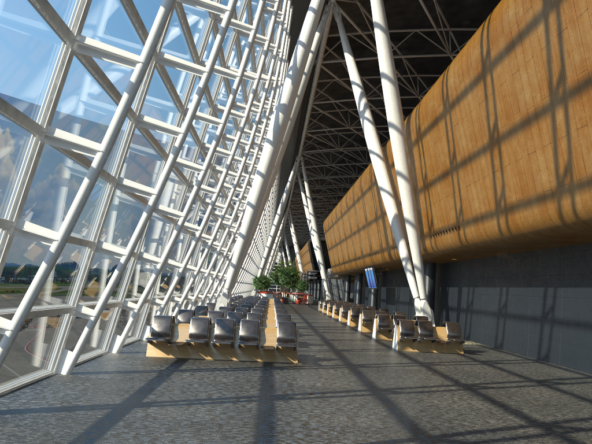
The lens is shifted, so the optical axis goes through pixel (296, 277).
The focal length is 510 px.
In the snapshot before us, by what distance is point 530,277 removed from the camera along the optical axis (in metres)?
14.7

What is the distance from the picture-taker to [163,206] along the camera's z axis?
11.2 m

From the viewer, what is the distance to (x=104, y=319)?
10.5 m

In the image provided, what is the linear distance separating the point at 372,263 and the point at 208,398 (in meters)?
22.9

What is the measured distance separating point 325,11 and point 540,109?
1588cm

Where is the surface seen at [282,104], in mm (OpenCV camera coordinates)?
(-465, -5919, 17439)

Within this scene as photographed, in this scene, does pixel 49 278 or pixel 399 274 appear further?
pixel 399 274

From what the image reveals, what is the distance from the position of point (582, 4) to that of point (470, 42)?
14.8ft

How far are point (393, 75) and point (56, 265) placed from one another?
545 inches

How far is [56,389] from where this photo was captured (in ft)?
23.8

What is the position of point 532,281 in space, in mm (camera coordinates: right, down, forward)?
(6753, 128, 14539)

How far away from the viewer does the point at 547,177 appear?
1022 cm

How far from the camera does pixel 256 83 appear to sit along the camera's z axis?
14.0 m

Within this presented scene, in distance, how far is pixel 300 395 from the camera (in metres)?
7.70

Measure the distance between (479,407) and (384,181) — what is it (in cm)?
1464

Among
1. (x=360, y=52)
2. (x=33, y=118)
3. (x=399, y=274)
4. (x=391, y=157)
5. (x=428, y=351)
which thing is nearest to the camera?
(x=33, y=118)

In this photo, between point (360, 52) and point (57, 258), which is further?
point (360, 52)

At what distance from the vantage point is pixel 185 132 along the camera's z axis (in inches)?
337

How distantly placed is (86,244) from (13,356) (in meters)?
2.02

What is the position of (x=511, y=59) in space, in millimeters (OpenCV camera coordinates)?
(4518, -4551, 10665)

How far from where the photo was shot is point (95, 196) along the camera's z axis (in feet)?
26.3

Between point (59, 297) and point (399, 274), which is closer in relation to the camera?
point (59, 297)

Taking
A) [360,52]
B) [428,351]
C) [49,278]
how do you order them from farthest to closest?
[360,52]
[428,351]
[49,278]
